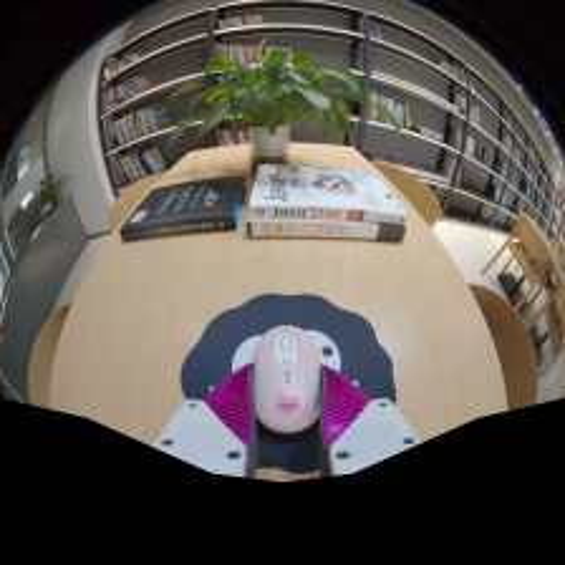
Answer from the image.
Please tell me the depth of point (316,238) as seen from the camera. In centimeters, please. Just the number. 35.0
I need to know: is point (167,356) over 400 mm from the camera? no
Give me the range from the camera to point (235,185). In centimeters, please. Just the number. 42.3
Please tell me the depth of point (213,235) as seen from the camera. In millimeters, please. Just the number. 356
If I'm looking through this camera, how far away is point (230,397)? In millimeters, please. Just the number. 107
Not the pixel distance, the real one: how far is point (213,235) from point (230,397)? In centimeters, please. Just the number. 30.0
